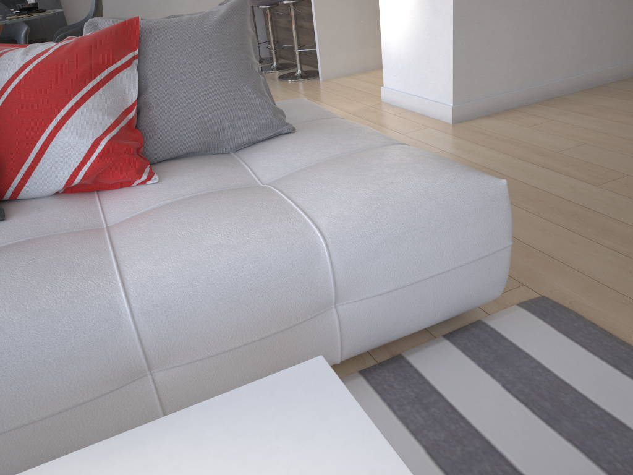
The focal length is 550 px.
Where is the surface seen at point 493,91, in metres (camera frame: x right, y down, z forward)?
(1.02, -0.84, 3.16)

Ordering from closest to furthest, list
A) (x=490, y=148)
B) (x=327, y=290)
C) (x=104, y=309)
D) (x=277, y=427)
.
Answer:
(x=277, y=427)
(x=104, y=309)
(x=327, y=290)
(x=490, y=148)

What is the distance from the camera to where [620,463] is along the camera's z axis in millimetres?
1042

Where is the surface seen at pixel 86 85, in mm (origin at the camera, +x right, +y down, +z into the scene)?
(-607, -401, 1444)

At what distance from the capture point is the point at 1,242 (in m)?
1.28

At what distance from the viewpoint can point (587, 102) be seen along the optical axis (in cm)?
319

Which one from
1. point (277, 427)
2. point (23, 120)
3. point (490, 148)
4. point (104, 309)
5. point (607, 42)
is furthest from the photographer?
point (607, 42)

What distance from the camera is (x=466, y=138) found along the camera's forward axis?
9.36 ft

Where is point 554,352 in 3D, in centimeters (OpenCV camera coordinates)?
(58, 28, 133)

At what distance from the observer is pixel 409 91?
11.3 feet

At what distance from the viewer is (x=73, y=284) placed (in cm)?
106

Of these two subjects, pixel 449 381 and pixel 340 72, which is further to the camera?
pixel 340 72

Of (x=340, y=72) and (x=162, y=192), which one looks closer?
(x=162, y=192)

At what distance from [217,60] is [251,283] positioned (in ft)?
2.66

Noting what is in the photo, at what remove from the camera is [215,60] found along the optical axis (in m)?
1.61

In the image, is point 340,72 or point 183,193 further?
point 340,72

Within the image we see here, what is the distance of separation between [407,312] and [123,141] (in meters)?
0.86

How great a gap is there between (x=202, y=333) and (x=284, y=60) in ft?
16.6

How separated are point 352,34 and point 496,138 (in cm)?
219

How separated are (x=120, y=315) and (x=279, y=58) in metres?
5.27

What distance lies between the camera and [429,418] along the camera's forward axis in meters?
1.19

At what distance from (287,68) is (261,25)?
1114 mm

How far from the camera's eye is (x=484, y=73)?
3088mm
